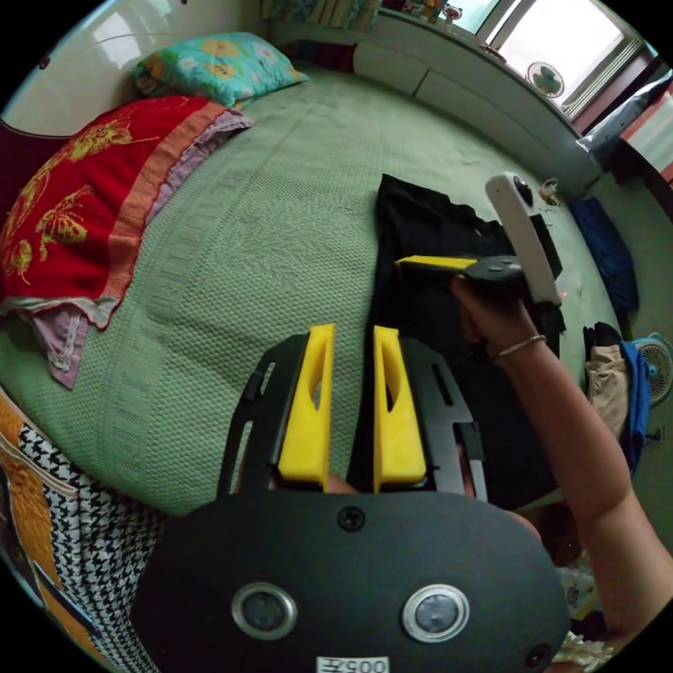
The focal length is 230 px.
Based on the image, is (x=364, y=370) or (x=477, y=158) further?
(x=477, y=158)

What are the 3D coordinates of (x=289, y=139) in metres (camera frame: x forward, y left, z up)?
(0.516, 0.144, 0.556)

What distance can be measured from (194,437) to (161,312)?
0.201 metres

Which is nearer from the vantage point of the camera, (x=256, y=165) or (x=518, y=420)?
(x=518, y=420)

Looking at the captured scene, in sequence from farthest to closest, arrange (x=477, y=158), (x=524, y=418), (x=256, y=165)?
(x=477, y=158) → (x=256, y=165) → (x=524, y=418)

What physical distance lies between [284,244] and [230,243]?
3.88 inches

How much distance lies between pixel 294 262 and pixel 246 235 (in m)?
0.110

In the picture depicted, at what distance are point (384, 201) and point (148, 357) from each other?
52.7cm

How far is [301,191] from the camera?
456mm

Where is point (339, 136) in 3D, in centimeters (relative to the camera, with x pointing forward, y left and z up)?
(56.7, 0.1, 61.7)

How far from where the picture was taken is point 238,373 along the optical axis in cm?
32.5

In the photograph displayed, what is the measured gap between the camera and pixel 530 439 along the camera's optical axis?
38.1 cm

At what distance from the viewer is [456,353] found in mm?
385

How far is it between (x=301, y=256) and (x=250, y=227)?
120 millimetres

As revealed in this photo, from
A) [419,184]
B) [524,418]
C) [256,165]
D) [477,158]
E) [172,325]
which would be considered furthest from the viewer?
[477,158]

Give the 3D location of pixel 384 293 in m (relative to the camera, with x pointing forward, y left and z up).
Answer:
(0.387, -0.082, 0.074)

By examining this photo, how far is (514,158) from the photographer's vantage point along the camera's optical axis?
1056 mm

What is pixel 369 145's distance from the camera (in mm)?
580

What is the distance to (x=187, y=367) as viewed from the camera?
312 millimetres

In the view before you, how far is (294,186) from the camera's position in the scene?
1.493 ft

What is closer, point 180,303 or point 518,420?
point 180,303

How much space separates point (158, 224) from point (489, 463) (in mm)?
799

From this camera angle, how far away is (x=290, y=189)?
45.1cm
